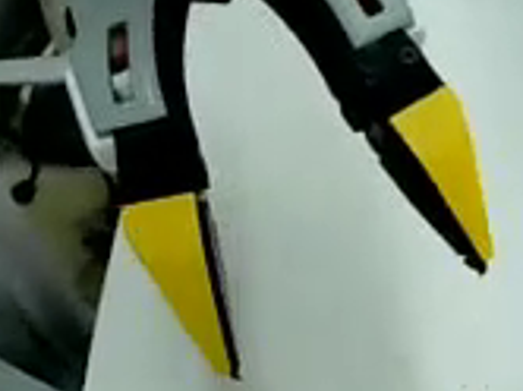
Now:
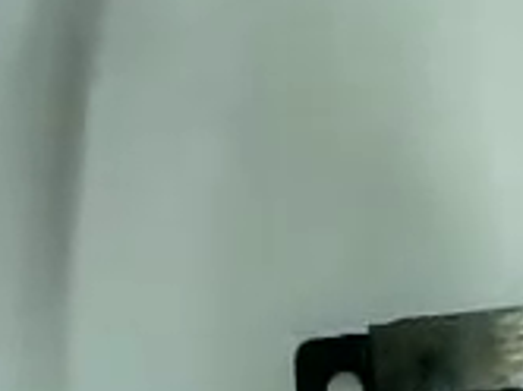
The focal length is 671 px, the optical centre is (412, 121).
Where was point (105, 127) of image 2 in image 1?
[272, 312]
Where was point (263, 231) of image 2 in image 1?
[408, 389]
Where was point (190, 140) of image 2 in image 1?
[346, 325]
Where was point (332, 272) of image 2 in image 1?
out of view
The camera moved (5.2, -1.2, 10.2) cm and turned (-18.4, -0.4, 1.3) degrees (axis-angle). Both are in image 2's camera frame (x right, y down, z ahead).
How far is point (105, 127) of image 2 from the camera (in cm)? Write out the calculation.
Same point in image 1: (272, 312)
Lens distortion: too large to triangulate
Depth ≈ 24.6 cm
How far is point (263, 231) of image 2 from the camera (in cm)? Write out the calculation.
Same point in image 1: (408, 389)
Lens distortion: too large to triangulate
Depth ≈ 22.1 cm
